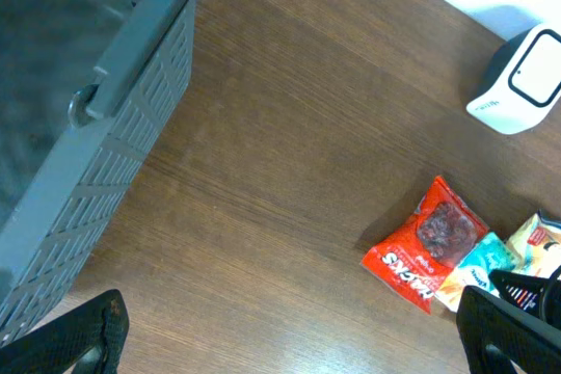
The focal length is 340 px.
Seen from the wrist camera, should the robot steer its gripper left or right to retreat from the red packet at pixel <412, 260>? Left
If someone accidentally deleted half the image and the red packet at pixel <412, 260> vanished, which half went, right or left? Right
